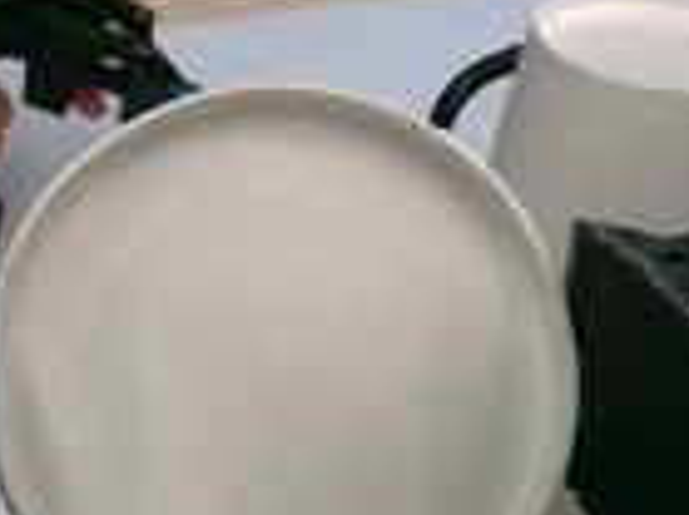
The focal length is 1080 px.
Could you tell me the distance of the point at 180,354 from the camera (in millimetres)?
101

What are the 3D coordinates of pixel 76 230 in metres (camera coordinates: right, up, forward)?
(-0.026, 0.003, 0.101)

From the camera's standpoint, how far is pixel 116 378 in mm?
100

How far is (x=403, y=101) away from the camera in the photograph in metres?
0.528

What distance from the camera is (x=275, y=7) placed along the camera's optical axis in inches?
24.16

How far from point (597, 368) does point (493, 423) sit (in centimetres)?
1.2

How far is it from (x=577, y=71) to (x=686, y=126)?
23 millimetres

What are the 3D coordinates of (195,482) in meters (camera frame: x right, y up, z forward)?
(-0.014, -0.021, 0.100)

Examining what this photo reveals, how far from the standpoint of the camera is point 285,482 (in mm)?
101

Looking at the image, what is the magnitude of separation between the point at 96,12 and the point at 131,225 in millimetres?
308

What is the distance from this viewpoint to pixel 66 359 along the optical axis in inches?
3.92

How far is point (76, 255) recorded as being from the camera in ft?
0.330

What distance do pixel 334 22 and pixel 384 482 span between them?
520mm

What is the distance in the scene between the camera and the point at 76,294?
0.100m

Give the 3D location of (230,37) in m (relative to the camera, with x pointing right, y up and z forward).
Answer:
(-0.062, 0.114, 0.574)

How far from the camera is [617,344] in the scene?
0.103m
